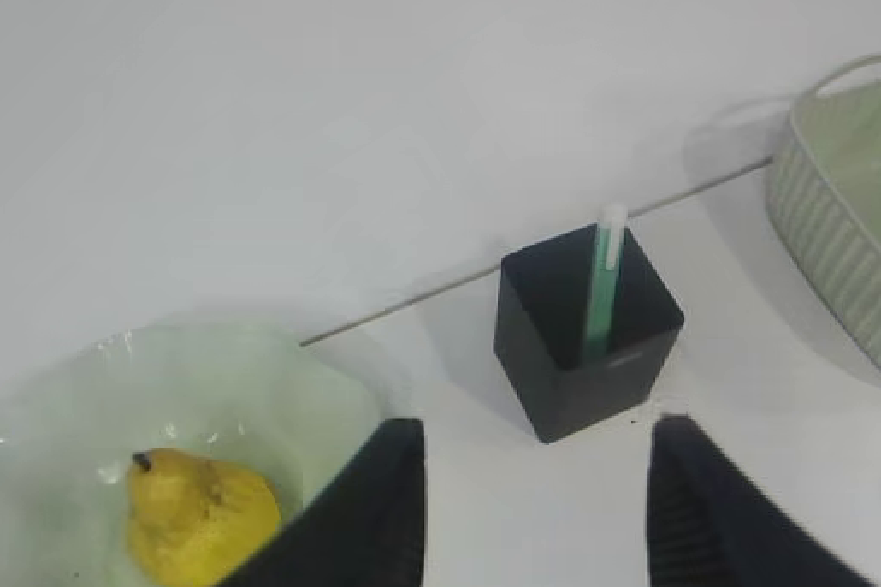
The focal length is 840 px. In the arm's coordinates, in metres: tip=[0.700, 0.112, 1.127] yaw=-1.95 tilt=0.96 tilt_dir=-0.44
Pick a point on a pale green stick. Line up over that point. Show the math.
Pale green stick: pixel (601, 281)
Where the gripper would land: below the image
Gap right in the image ≈ 0.060 m
Gap up in the image ≈ 0.193 m
Image right, in the arm's axes = (cos(yaw), sin(yaw)) = (cos(-1.95), sin(-1.95)) = (-0.370, -0.929)
Image up, in the arm's axes = (-sin(yaw), cos(yaw)) = (0.929, -0.370)
Move = gap right · image right + gap up · image up = 0.060 · (-0.370, -0.929) + 0.193 · (0.929, -0.370) = (0.157, -0.127) m
Goal = tip + move = (0.700, 0.112) + (0.157, -0.127) = (0.857, -0.015) m
Length of the move = √(0.157² + (-0.127)²) = 0.202 m
Lined up already (within 0.02 m)? 0.202 ≥ 0.02, so no
